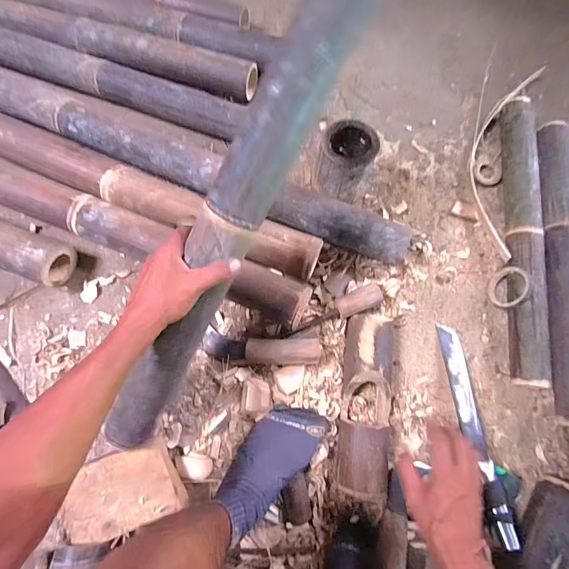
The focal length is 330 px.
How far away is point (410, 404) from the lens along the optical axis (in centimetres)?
57.7

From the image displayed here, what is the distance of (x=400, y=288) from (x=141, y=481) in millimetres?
546

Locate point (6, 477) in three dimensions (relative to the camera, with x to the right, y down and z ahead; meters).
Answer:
(-0.212, 0.148, 0.255)

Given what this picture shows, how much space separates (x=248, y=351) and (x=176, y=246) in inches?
9.69

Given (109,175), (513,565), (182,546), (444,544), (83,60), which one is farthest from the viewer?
(83,60)

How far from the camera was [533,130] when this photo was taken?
66.9cm

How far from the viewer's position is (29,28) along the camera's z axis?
2.314 ft

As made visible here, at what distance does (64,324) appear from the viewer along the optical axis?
61.4 centimetres

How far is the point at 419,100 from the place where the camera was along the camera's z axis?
749mm

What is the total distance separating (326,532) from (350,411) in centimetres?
18.5

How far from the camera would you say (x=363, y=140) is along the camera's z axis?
570 mm

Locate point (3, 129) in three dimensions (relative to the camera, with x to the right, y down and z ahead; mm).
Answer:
(-522, -288, 619)

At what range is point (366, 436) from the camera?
1.723 feet

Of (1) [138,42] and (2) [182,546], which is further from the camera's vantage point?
(1) [138,42]

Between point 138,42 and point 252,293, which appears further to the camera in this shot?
point 138,42

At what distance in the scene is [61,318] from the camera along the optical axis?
617 millimetres

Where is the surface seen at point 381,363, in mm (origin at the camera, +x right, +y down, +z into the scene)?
(159, 131, 550)

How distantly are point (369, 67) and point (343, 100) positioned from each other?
109 mm

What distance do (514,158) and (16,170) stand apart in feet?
3.15

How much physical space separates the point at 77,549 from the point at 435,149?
37.50 inches

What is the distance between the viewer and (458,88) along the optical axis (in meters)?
0.76

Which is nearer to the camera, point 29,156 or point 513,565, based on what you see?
point 513,565

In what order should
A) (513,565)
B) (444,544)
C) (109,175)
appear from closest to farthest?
(444,544) < (513,565) < (109,175)
